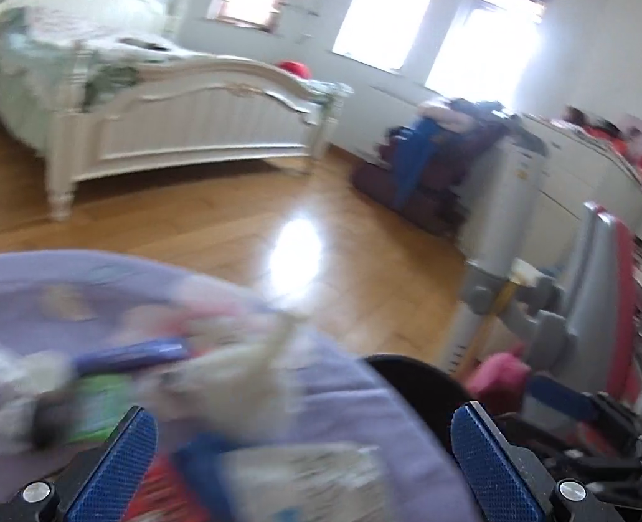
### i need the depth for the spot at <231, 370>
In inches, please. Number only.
9.0

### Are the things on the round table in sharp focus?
No, the items on the table are quite blurry.

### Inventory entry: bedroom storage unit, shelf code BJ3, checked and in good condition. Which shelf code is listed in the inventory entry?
The shelf code listed is BJ3.

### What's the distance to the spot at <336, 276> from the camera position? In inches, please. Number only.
64.4

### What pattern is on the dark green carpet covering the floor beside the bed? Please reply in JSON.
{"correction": "The floor beside the bed is not carpeted in dark green; it is bare, shiny brown wood."}

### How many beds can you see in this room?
One

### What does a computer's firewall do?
Filters network traffic to block unwanted connections

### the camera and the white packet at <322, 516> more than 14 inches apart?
no

